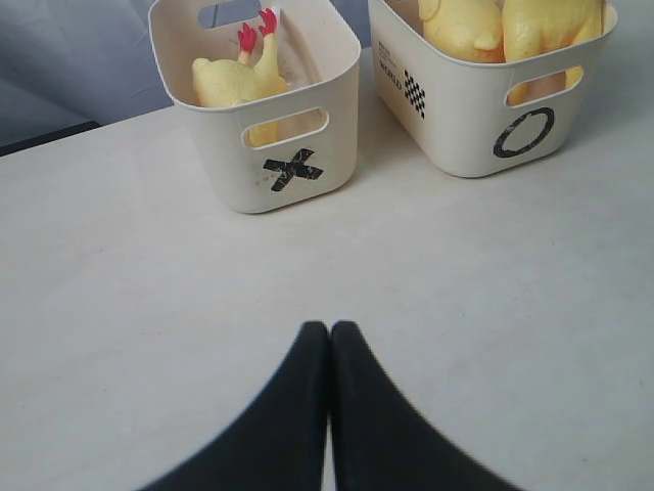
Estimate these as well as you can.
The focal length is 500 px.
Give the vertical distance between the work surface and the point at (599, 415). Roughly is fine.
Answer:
0.00 m
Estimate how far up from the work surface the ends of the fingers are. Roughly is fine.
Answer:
0.27 m
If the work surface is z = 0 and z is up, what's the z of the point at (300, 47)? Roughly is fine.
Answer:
0.06 m
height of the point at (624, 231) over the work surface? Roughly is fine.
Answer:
0.00 m
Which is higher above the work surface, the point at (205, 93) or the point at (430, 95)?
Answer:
The point at (205, 93)
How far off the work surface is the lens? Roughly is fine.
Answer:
0.38 m
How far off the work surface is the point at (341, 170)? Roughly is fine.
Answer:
0.03 m
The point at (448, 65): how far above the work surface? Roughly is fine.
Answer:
0.13 m
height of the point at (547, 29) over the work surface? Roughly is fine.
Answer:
0.13 m
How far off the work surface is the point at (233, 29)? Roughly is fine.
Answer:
0.09 m
